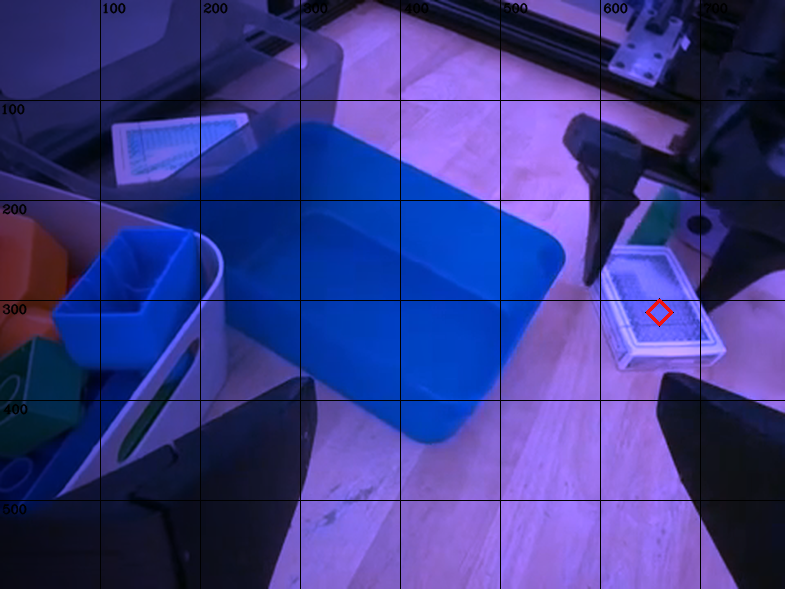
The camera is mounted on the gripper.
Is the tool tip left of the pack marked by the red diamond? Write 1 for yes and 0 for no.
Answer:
1
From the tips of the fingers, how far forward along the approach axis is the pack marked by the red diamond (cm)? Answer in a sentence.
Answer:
To be level with the pack marked by the red diamond, the gripper must still advance 22.4 cm.
